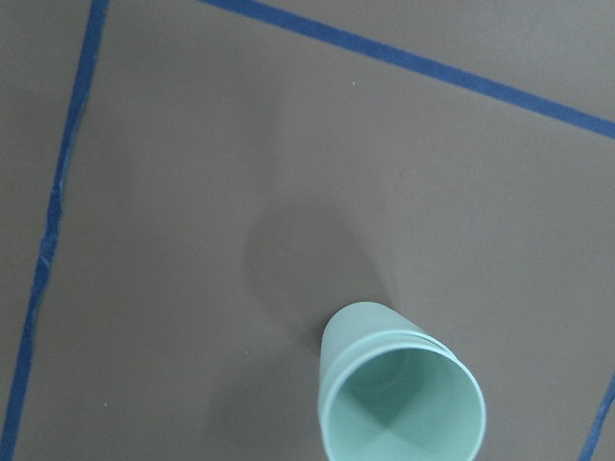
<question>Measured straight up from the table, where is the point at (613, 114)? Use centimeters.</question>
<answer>about 0.0 centimeters</answer>
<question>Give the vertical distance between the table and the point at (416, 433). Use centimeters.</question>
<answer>about 6.7 centimeters</answer>
